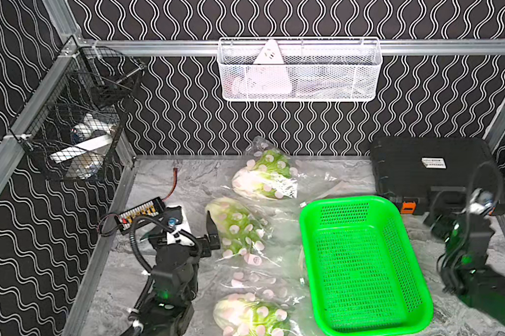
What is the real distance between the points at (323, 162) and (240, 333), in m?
0.642
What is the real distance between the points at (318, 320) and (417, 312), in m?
0.221
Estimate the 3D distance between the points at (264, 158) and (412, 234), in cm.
47.8
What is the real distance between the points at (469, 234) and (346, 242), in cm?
39.2
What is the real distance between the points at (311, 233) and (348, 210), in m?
0.123
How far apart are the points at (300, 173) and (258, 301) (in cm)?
41.4
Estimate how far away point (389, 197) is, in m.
1.024
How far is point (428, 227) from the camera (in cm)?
85.2
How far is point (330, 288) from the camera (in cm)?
93.7
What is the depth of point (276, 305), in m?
0.819
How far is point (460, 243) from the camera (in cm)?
70.7
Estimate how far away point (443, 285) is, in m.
0.694
